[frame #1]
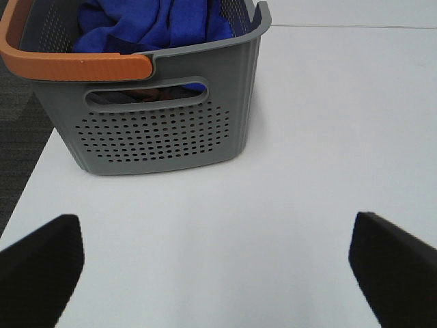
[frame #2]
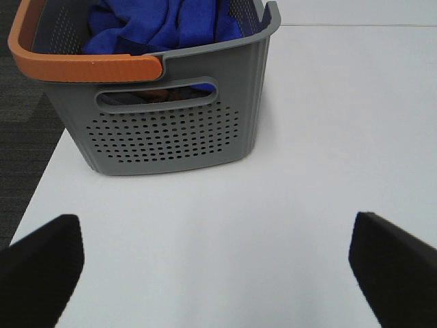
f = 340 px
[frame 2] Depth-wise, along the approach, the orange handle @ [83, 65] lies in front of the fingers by 20 cm.
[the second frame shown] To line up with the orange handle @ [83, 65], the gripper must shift left.
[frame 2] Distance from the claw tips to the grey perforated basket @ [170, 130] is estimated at 27 cm.
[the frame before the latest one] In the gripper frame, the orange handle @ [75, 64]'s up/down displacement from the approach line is 4 cm up.
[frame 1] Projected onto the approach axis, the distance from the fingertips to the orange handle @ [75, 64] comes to 20 cm.
